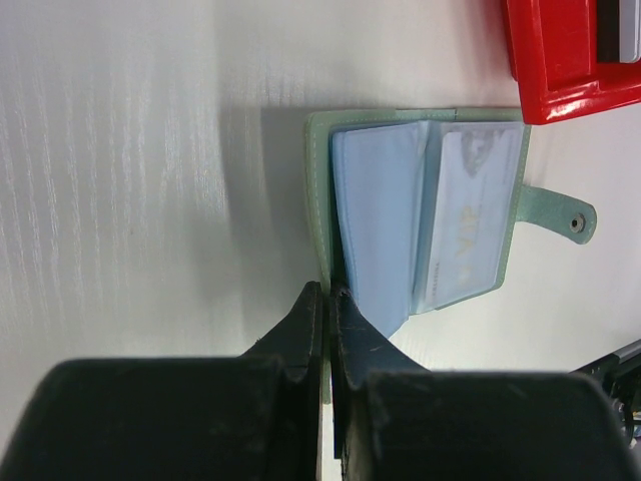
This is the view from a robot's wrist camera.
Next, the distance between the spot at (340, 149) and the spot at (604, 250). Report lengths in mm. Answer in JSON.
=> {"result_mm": 279}
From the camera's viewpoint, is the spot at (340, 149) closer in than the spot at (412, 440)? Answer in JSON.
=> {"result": false}
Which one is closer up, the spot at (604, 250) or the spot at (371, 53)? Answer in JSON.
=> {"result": "spot at (371, 53)"}
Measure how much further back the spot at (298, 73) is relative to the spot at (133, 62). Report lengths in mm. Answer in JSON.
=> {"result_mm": 26}
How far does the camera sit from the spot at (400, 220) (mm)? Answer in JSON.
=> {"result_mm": 158}
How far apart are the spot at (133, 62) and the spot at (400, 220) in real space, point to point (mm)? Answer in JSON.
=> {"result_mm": 107}
